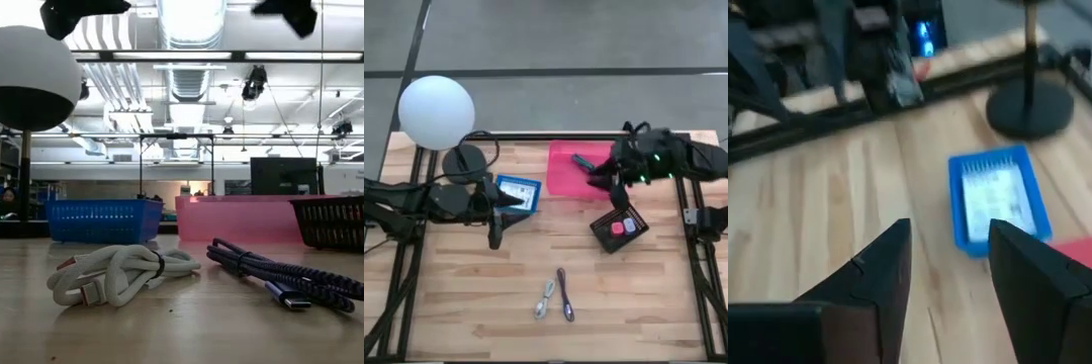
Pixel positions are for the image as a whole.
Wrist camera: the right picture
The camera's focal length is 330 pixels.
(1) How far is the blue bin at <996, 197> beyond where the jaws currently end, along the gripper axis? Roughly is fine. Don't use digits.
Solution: thirty-two centimetres
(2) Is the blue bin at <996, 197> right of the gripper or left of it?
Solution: right
